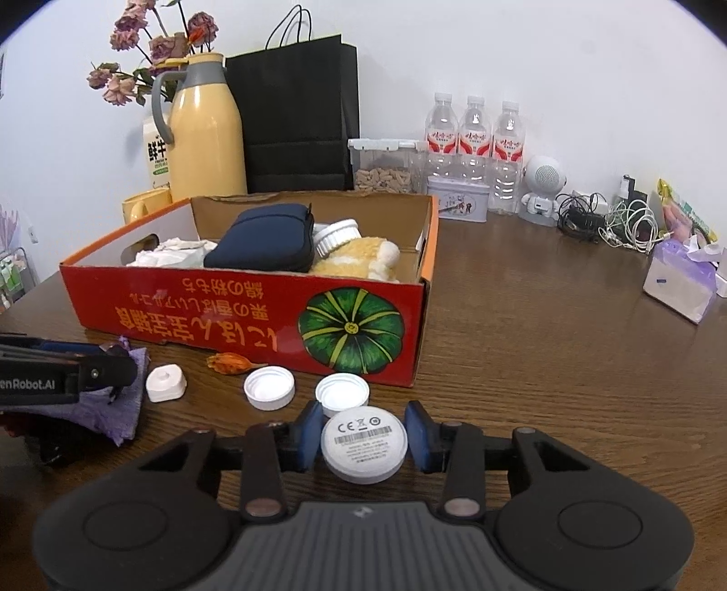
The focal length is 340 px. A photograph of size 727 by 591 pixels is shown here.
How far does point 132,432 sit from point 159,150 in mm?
618

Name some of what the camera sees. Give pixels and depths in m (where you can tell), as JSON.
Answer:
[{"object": "dried orange flower", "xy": [231, 362], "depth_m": 0.205}, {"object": "tissue pack", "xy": [682, 282]}, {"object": "white adapter", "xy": [166, 384], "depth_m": 0.186}, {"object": "red cardboard box", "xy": [245, 313], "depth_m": 0.191}]

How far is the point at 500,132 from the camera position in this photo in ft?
1.66

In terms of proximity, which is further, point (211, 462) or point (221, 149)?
point (221, 149)

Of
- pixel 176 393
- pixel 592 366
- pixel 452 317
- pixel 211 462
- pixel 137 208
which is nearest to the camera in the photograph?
pixel 211 462

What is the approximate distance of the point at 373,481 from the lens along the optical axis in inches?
5.46

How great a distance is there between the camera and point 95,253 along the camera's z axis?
0.26 meters

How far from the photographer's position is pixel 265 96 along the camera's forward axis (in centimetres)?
49.5

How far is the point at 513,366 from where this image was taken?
219 mm

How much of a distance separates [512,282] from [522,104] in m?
0.44

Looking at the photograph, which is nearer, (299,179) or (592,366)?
(592,366)

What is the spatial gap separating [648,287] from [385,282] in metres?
0.38

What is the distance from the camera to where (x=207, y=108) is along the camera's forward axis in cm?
40.9

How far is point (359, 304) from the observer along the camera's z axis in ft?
0.56

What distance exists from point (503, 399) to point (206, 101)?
0.57 metres

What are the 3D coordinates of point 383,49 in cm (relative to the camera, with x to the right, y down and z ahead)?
(3.7, -54.0, 48.9)

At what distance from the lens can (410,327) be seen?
6.84 inches

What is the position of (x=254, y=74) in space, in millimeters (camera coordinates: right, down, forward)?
(-206, -473, 474)
